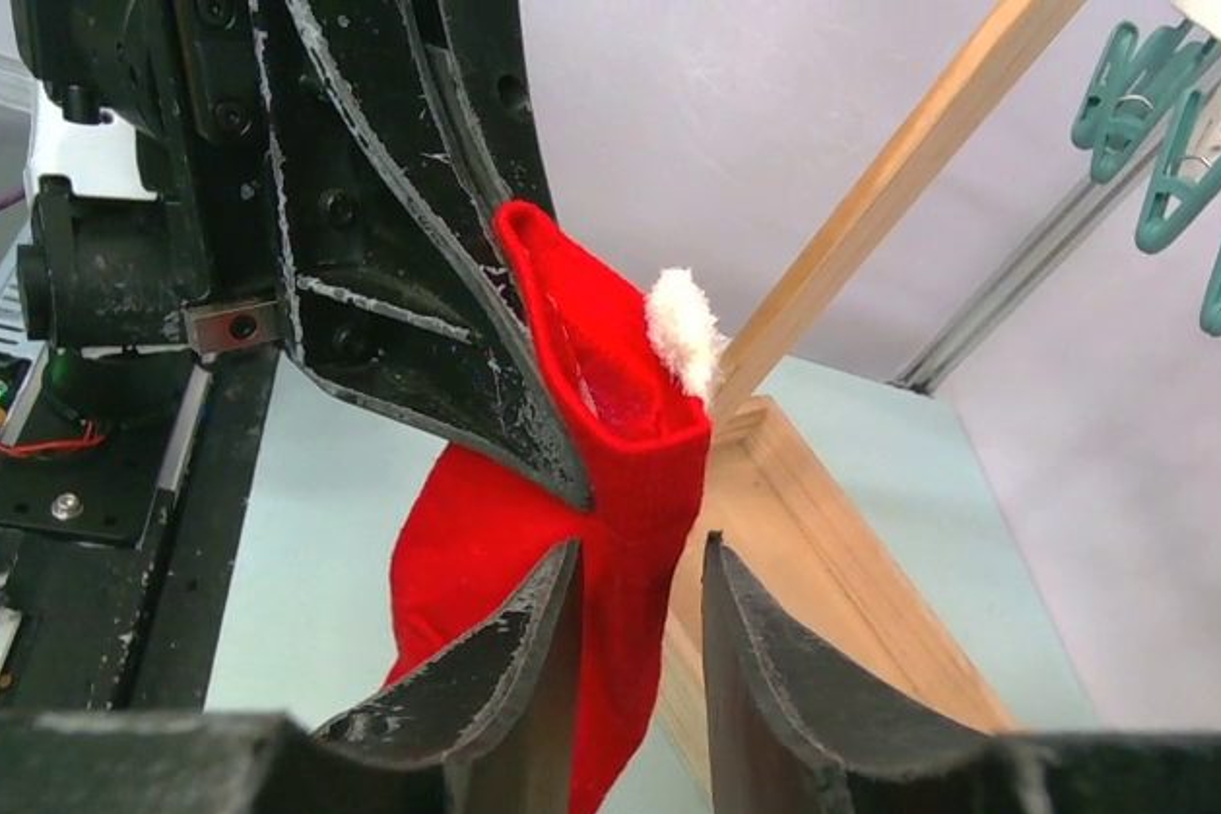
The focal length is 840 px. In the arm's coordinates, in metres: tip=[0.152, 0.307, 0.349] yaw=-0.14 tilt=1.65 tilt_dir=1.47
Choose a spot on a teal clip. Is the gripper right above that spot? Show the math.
Teal clip: pixel (1216, 311)
Where the gripper would land: (633, 570)
Gap right in the picture ≈ 0.198 m
Gap up in the picture ≈ 0.145 m
Picture right, in the arm's axes = (cos(yaw), sin(yaw)) = (cos(-0.14), sin(-0.14)) = (0.990, -0.140)
Picture up, in the arm's axes = (-sin(yaw), cos(yaw)) = (0.140, 0.990)
Move = gap right × picture right + gap up × picture up = 0.198 × (0.990, -0.140) + 0.145 × (0.140, 0.990) = (0.216, 0.116) m
Goal = tip + move = (0.152, 0.307) + (0.216, 0.116) = (0.368, 0.423) m
Distance to move = √(0.216² + 0.116²) = 0.245 m
Lined up (within 0.02 m)? 0.245 ≥ 0.02, so no
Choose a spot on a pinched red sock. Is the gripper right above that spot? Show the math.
Pinched red sock: pixel (486, 525)
Where the gripper would land: (633, 570)
Gap right in the picture ≈ -0.023 m
Gap up in the picture ≈ 0.019 m
Picture right, in the arm's axes = (cos(yaw), sin(yaw)) = (cos(-0.14), sin(-0.14)) = (0.990, -0.140)
Picture up, in the arm's axes = (-sin(yaw), cos(yaw)) = (0.140, 0.990)
Move = gap right × picture right + gap up × picture up = -0.023 × (0.990, -0.140) + 0.019 × (0.140, 0.990) = (-0.020, 0.022) m
Goal = tip + move = (0.152, 0.307) + (-0.020, 0.022) = (0.132, 0.329) m
Distance to move = √((-0.020)² + 0.022²) = 0.030 m
Lined up (within 0.02 m)? 0.030 ≥ 0.02, so no
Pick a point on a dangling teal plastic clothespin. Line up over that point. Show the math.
Dangling teal plastic clothespin: pixel (1142, 78)
Where the gripper would land: (633, 570)
Gap right in the picture ≈ 0.205 m
Gap up in the picture ≈ 0.282 m
Picture right, in the arm's axes = (cos(yaw), sin(yaw)) = (cos(-0.14), sin(-0.14)) = (0.990, -0.140)
Picture up, in the arm's axes = (-sin(yaw), cos(yaw)) = (0.140, 0.990)
Move = gap right × picture right + gap up × picture up = 0.205 × (0.990, -0.140) + 0.282 × (0.140, 0.990) = (0.242, 0.250) m
Goal = tip + move = (0.152, 0.307) + (0.242, 0.250) = (0.394, 0.557) m
Distance to move = √(0.242² + 0.250²) = 0.348 m
Lined up before the move (within 0.02 m)? 0.348 ≥ 0.02, so no
